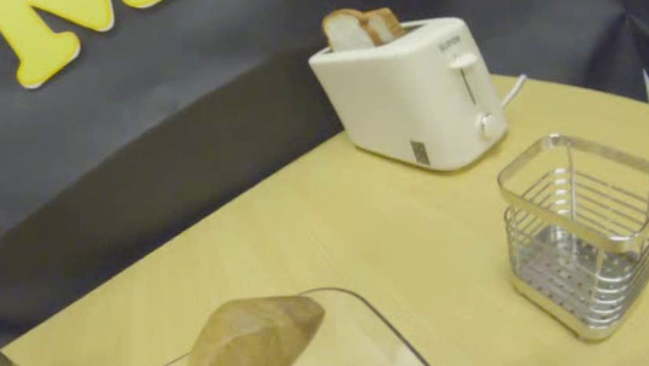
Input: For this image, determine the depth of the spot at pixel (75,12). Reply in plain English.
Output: The z-distance from the camera to the spot at pixel (75,12) is 45.4 cm.
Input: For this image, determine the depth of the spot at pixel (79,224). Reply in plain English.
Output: The z-distance from the camera to the spot at pixel (79,224) is 56.0 cm.
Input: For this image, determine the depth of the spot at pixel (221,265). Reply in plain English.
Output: The z-distance from the camera to the spot at pixel (221,265) is 46.7 cm.
